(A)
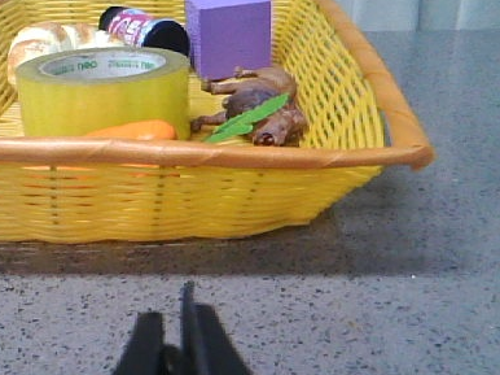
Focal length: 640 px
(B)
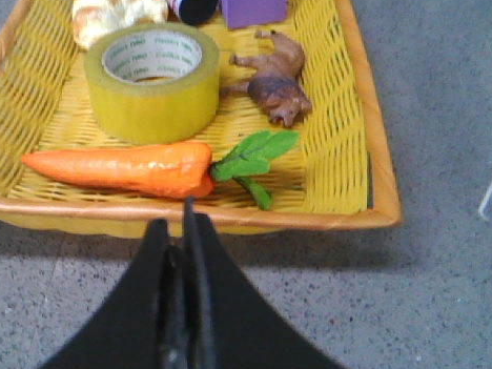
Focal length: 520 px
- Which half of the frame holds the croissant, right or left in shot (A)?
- Left
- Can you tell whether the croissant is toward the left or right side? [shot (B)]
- Left
